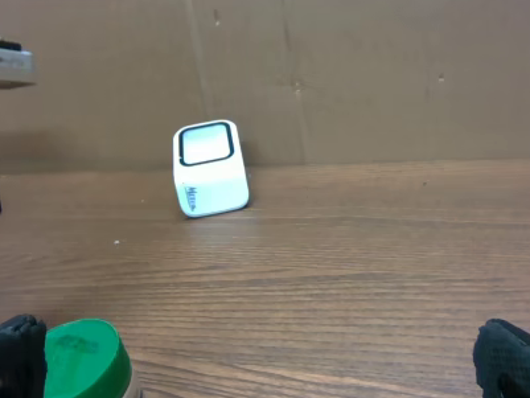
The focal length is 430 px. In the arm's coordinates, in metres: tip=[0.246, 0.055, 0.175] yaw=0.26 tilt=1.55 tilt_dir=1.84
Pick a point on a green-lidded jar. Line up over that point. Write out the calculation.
Green-lidded jar: at (94, 393)
Spot straight below the gripper: below the picture
Error right in the picture ~ -0.111 m
Error up in the picture ~ 0.082 m
Picture right, in the arm's axes = (cos(yaw), sin(yaw)) = (cos(0.26), sin(0.26)) = (0.966, 0.257)
Picture up, in the arm's axes = (-sin(yaw), cos(yaw)) = (-0.257, 0.966)
Move = error right * picture right + error up * picture up = -0.111 * (0.966, 0.257) + 0.082 * (-0.257, 0.966) = (-0.128, 0.051) m
Target = tip + move = (0.246, 0.055) + (-0.128, 0.051) = (0.118, 0.106) m
Distance to move = sqrt((-0.128)**2 + 0.051**2) = 0.138 m
Lined up before moving (within 0.02 m)? 0.138 >= 0.02, so no
